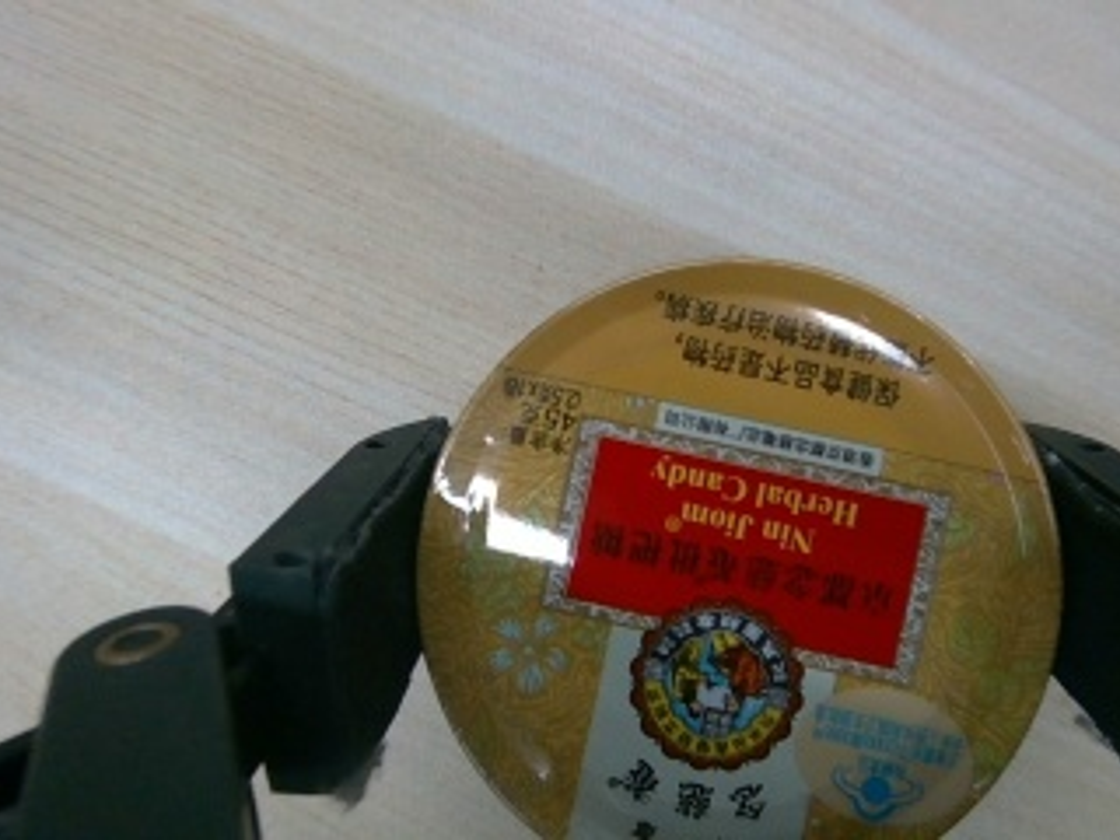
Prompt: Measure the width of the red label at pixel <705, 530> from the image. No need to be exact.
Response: Best guess: 1 cm.

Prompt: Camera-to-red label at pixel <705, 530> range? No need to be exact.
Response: Somewhere near 7 cm.

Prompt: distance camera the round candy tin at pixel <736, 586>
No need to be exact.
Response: About 7 cm.

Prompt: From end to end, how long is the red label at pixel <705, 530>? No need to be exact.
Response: It's about 3 cm long.

